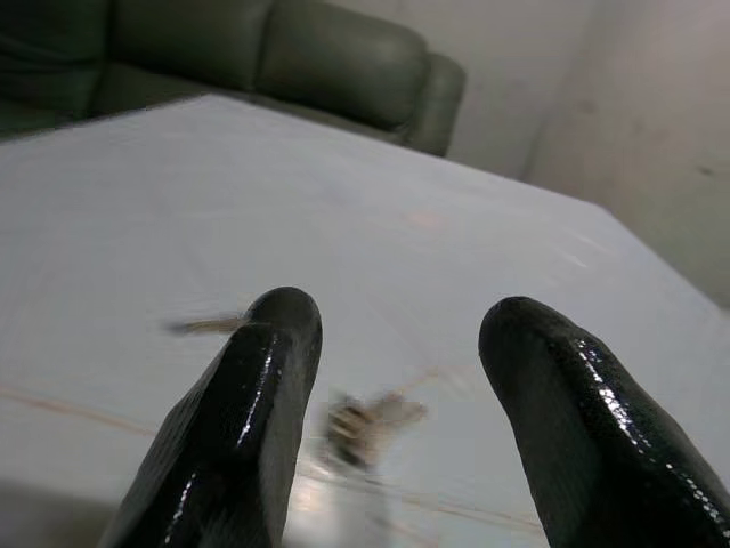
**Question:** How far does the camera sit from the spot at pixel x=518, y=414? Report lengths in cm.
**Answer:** About 8.7 cm

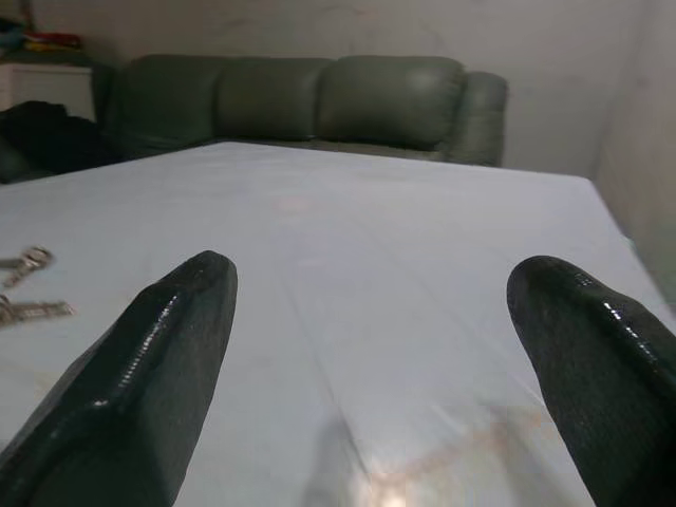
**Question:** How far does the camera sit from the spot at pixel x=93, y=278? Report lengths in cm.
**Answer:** About 32.9 cm

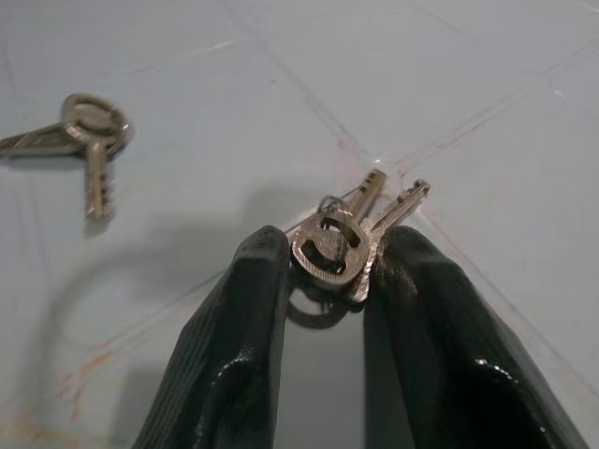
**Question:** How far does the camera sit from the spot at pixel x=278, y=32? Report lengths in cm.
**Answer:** About 20.3 cm

